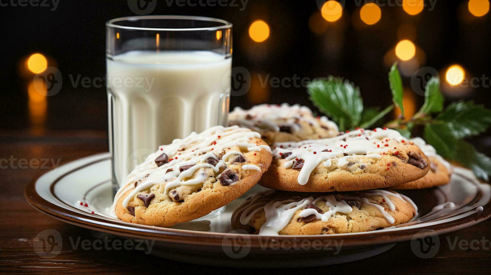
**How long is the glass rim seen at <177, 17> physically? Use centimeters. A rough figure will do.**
7

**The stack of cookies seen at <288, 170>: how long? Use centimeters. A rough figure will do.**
16

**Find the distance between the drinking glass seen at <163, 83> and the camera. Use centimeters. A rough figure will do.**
42

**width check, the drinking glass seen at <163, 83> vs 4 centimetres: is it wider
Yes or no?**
yes

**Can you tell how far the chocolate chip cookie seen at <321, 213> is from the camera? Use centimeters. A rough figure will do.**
36

